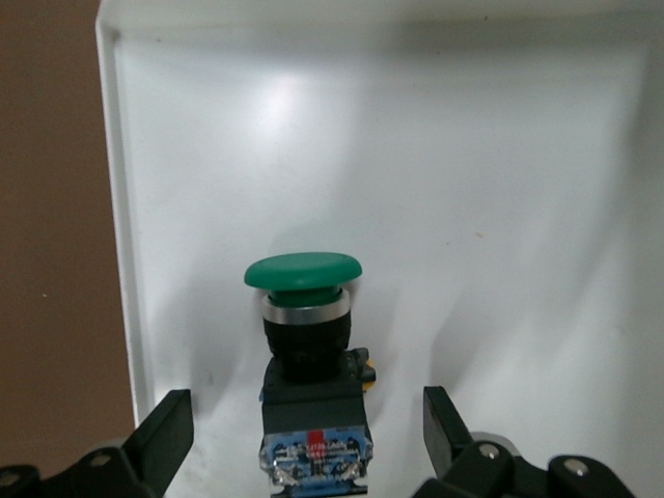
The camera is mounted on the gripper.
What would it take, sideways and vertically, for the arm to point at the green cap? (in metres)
0.000 to the left, then 0.056 up
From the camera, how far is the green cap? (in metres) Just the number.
0.116
